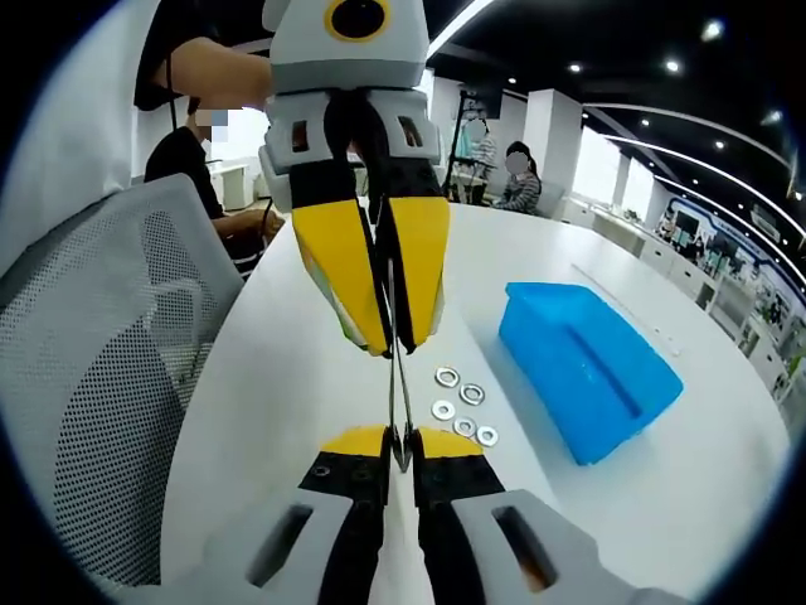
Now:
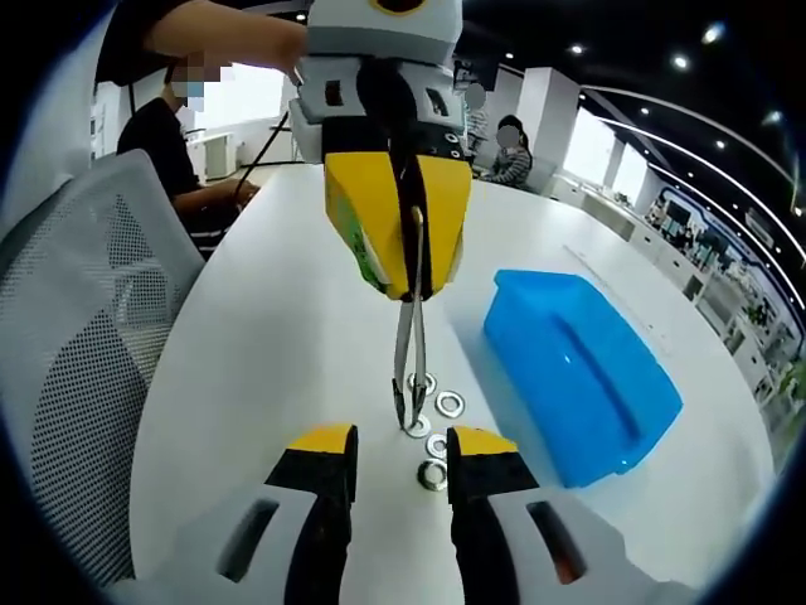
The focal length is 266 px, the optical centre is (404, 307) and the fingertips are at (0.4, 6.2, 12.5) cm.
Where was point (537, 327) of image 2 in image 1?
[546, 332]
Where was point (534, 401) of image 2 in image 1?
[546, 392]
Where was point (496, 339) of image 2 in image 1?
[510, 341]
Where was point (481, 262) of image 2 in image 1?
[493, 277]
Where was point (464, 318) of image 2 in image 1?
[479, 322]
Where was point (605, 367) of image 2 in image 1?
[610, 364]
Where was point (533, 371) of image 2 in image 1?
[542, 363]
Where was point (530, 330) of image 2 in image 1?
[541, 335]
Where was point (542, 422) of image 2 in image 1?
[554, 409]
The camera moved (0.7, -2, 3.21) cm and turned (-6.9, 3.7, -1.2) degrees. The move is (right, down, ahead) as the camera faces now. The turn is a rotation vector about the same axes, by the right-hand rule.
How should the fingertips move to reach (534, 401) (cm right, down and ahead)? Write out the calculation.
In image 1: (546, 392)
Lens distortion: noticeable, but triangulation still works here
With the camera's turn undone = (546, 392) rotated by (6.9, -3.7, 1.2) degrees = (519, 358)
Disparity in y = 358 − 401 = -43 px
Pixels from centre = 358 − 307 = 51 px
Depth = (focal length × move down − pixels from centre × move ahead) / disparity = (266 × (-2) − 51 × 3.21) / (-43) = (-532 − 163.71) / (-43) = -695.71 / (-43) = 16.2 cm
Right of the camera ≈ 9.1 cm
Down from the camera ≈ 6.6 cm
Offset = (right, down, depth) − fingertips = (9.1, 6.6, 16.2) − (0.4, 6.2, 12.5) = (8.7, 0.4, 3.7) cm
Would the fingertips close on that exact spot? no
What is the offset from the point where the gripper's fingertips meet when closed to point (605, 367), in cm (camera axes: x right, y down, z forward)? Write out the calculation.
In image 1: (610, 364)
Lens distortion: noticeable, but triangulation still works here
With the camera's turn undone = (610, 364) rotated by (6.9, -3.7, 1.2) degrees = (580, 333)
Disparity in y = 333 − 367 = -34 px
Pixels from centre = 333 − 307 = 26 px
Depth = (focal length × move down − pixels from centre × move ahead) / disparity = (266 × (-2) − 26 × 3.21) / (-34) = (-532 − 83.46) / (-34) = -615.46 / (-34) = 18.1 cm
Right of the camera ≈ 17.7 cm
Down from the camera ≈ 5.3 cm
Offset = (right, down, depth) − fingertips = (17.7, 5.3, 18.1) − (0.4, 6.2, 12.5) = (17.3, -0.9, 5.6) cm
Would the fingertips close on that exact spot? no
